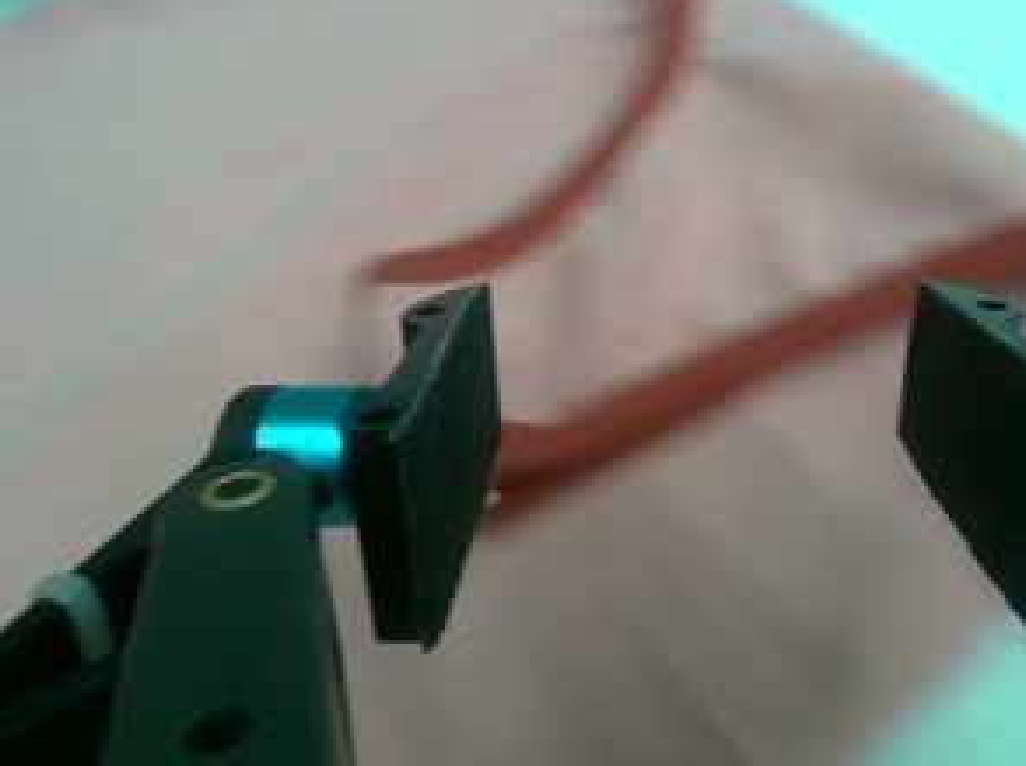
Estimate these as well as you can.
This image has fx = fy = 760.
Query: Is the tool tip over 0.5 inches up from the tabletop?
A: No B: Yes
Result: B: Yes
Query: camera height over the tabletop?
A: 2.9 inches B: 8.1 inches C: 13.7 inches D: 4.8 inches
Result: D: 4.8 inches
